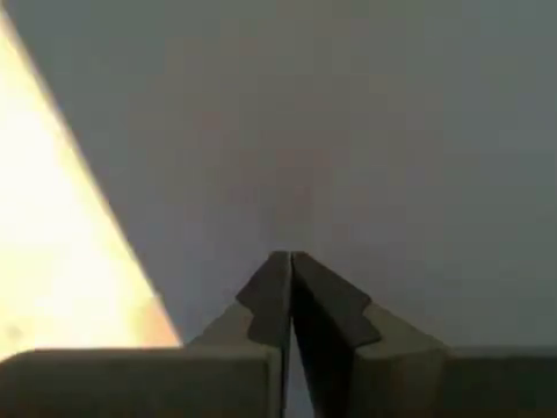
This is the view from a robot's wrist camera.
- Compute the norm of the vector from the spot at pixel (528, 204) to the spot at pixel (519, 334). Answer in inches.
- Approximately 1.7 in.
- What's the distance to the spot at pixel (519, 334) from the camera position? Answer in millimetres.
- Approximately 121 mm.
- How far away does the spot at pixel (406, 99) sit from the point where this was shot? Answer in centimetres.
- Approximately 13.8 cm.
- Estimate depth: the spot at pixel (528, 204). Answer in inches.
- Approximately 5.1 in.
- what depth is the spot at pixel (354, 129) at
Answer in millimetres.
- Approximately 137 mm.
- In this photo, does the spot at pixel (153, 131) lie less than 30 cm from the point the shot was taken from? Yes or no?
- Yes.
